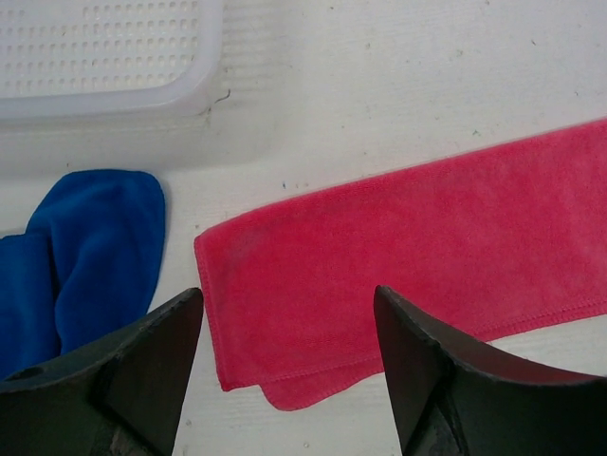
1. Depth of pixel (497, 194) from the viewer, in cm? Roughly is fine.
roughly 28 centimeters
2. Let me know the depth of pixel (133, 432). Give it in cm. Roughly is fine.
roughly 9 centimeters
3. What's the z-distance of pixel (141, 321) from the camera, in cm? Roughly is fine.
roughly 11 centimeters
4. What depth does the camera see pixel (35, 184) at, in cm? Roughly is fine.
roughly 31 centimeters
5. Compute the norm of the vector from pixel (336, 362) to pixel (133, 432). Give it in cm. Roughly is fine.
roughly 21 centimeters
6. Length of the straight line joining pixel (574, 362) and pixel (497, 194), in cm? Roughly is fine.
roughly 14 centimeters
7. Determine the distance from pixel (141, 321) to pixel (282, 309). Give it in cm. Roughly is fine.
roughly 19 centimeters
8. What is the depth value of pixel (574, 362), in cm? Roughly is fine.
roughly 28 centimeters
